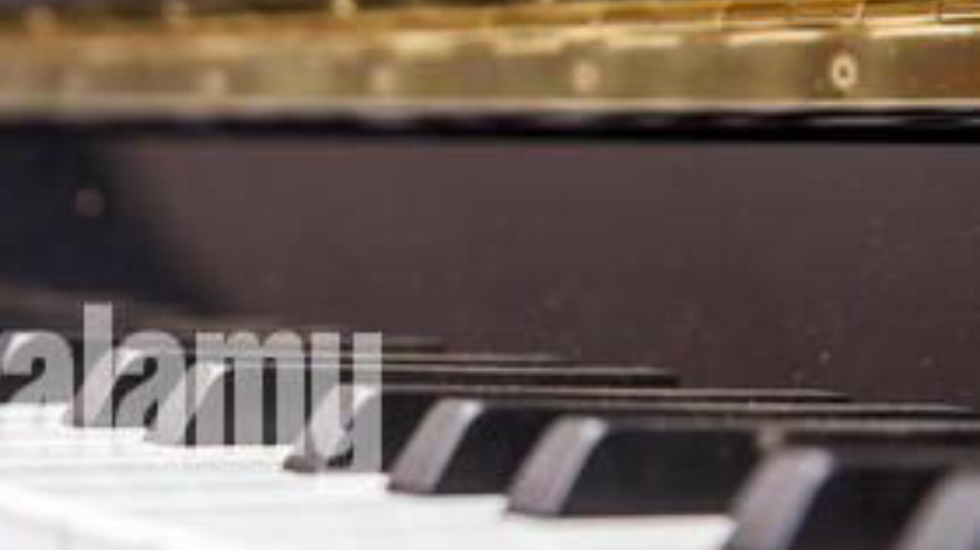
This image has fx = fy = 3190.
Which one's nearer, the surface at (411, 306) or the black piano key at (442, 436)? black piano key at (442, 436)
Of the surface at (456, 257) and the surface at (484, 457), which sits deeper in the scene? surface at (456, 257)
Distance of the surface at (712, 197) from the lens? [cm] 51.0
